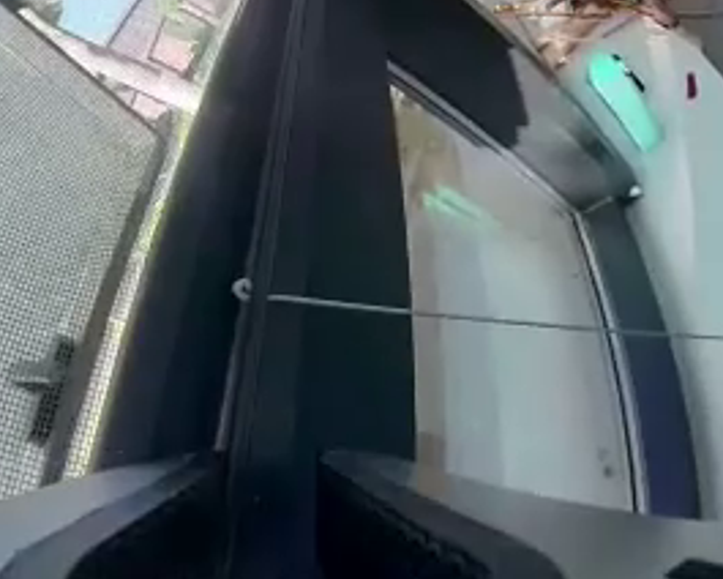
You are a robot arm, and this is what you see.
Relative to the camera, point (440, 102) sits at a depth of 0.54 metres.
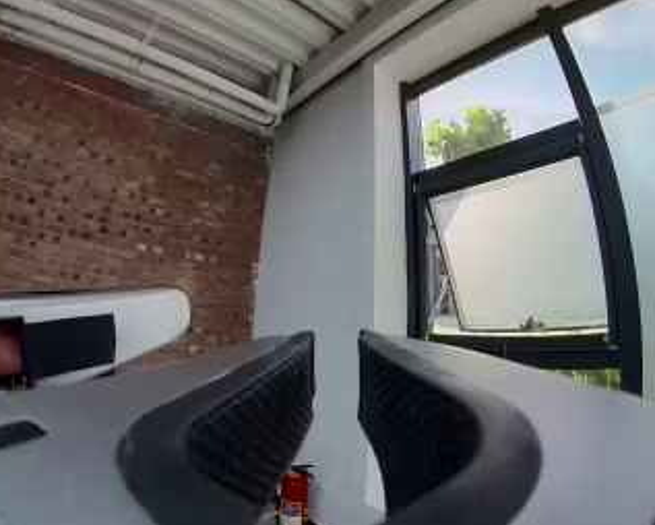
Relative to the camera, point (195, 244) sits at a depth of 2.01 metres.
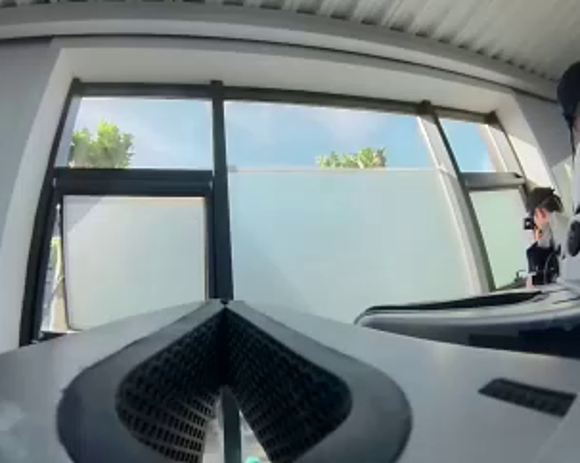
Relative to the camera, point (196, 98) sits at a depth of 1.64 metres.
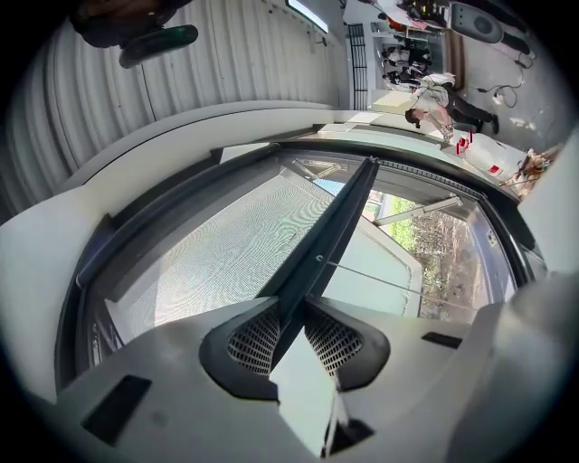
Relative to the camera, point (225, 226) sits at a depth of 0.41 metres.
